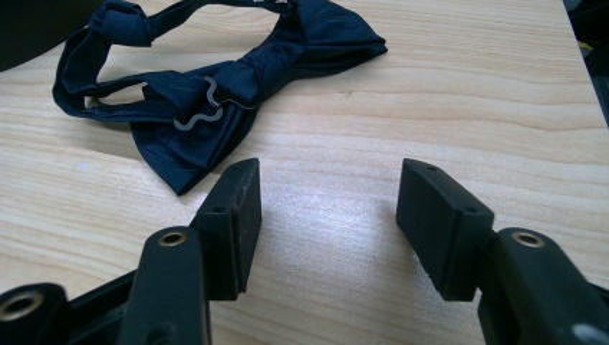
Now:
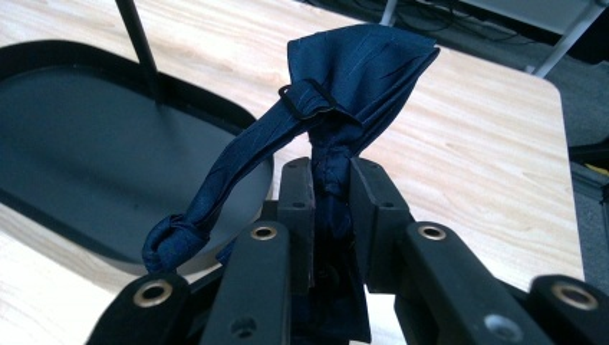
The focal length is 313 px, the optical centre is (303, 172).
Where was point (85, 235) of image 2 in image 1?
out of view
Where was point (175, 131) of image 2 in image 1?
out of view
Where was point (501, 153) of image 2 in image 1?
out of view
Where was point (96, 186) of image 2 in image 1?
out of view
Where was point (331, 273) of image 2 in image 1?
moved
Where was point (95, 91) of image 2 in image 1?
out of view
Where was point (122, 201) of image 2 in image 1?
out of view
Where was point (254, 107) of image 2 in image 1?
out of view
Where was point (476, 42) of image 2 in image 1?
out of view
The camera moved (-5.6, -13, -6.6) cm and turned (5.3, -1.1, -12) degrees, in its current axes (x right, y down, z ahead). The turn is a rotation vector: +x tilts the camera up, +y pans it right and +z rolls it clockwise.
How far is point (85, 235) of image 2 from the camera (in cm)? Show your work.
Same point in image 1: out of view, so can't triangulate
Estimated depth ≈ 22.3 cm
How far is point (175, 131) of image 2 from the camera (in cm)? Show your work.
Same point in image 1: out of view, so can't triangulate
Estimated depth ≈ 28.4 cm
